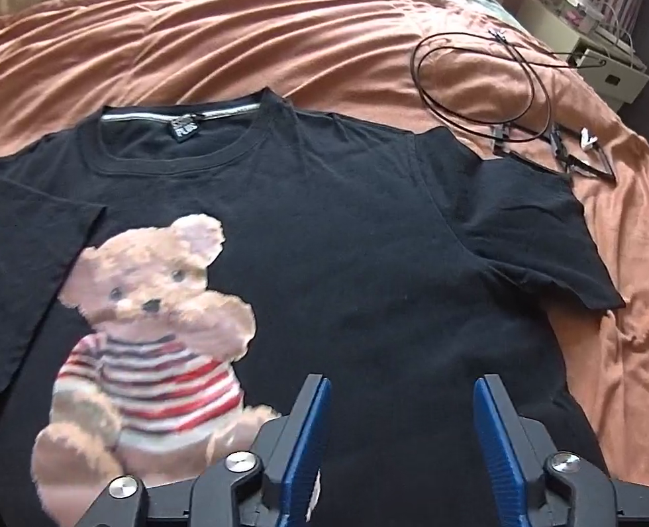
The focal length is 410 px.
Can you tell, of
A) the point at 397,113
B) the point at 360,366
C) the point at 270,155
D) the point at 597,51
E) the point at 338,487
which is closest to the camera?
the point at 338,487

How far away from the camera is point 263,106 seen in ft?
1.274

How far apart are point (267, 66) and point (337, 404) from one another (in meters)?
0.373

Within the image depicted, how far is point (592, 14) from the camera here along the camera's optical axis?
909mm

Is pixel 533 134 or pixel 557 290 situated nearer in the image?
pixel 557 290

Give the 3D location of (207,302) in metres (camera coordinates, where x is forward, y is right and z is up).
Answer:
(0.265, -0.079, -0.025)

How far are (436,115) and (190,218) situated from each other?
0.985 feet

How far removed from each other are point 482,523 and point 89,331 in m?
0.272

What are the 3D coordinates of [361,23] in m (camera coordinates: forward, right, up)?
(0.499, 0.038, 0.336)

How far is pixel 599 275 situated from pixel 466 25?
18.93 inches

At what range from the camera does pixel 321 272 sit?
0.954 feet

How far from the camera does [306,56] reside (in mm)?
444

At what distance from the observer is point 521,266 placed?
0.982ft

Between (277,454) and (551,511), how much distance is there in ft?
0.197

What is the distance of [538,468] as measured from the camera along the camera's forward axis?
0.226ft

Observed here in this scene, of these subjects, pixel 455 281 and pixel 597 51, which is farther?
pixel 597 51

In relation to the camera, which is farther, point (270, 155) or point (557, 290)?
point (270, 155)

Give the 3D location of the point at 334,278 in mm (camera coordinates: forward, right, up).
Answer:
(288, 7, -11)

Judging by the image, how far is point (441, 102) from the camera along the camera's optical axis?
0.453 meters

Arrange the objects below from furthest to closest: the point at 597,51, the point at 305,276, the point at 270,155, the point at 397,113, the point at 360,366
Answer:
the point at 597,51
the point at 397,113
the point at 270,155
the point at 305,276
the point at 360,366

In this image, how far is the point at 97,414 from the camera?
207mm

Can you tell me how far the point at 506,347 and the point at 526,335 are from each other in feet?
0.076

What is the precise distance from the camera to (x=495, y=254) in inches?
12.74
